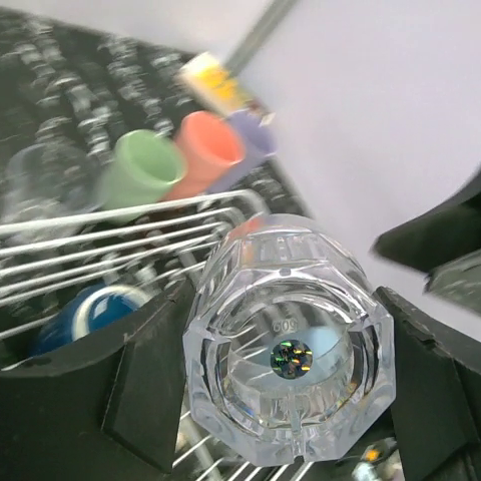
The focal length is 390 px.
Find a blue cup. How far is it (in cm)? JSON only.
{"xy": [100, 305], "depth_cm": 31.9}
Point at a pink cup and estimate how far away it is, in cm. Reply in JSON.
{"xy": [225, 152], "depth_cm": 55.4}
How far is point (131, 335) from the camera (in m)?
0.092
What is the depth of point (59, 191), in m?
0.468
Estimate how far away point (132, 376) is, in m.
0.078
